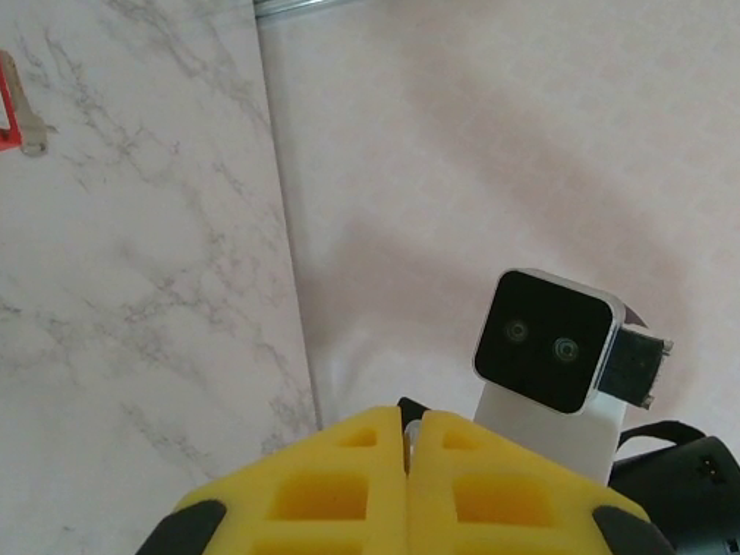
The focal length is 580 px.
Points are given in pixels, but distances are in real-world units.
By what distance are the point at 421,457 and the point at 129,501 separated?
0.299 meters

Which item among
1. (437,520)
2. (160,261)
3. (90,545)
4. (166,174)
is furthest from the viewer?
(166,174)

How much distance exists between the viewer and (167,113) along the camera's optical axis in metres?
0.464

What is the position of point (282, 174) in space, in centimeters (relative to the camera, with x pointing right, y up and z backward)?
(-12.1, 14.2, -79.9)

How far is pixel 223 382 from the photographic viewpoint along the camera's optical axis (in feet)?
1.533

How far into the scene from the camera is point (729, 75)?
0.706 meters

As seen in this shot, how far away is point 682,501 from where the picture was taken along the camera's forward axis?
0.227m

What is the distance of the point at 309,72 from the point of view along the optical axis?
0.810 metres

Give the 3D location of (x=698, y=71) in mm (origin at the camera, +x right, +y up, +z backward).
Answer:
(428, 269, -713)

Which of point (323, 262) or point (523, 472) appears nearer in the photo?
point (523, 472)

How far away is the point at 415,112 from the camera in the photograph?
0.773m

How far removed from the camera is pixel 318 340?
0.760m

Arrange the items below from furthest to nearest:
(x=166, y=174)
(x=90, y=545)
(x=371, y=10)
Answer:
(x=371, y=10)
(x=166, y=174)
(x=90, y=545)

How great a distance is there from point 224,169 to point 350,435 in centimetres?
51.5

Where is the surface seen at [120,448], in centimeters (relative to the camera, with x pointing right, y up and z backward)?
(-13.7, -9.4, -32.4)

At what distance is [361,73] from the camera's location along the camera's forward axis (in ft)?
2.609

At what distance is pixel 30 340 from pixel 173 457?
13.6 cm

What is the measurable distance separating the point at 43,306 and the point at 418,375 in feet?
1.667

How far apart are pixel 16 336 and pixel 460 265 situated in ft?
1.797

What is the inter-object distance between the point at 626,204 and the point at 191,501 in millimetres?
740

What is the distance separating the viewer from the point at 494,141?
74.9cm

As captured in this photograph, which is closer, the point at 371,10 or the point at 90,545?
the point at 90,545

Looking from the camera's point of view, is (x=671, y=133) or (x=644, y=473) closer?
(x=644, y=473)
